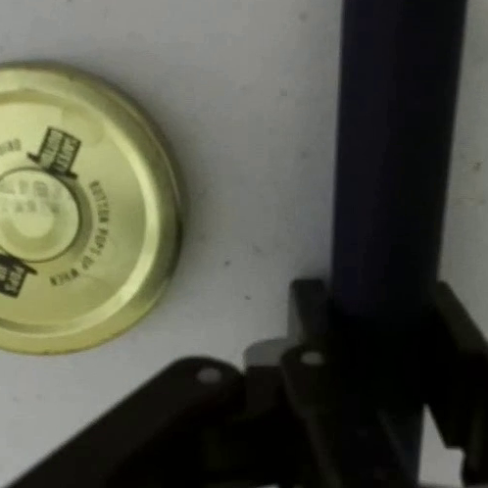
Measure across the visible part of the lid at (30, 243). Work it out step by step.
Real size ≈ 6.4 cm
Opposite edges: (30, 65), (30, 352)
Size in pixels = 352 - 65 = 287 px
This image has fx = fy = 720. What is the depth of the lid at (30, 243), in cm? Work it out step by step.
Depth = focal length × real size / size in pixels = 720 × 6.4 / 287 = 16.1 cm
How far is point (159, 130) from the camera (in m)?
0.160
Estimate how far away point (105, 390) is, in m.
0.179
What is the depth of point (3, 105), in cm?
15.2
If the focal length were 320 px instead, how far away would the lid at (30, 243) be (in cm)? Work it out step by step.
Depth = focal length × real size / size in pixels = 320 × 6.4 / 287 = 7.1 cm
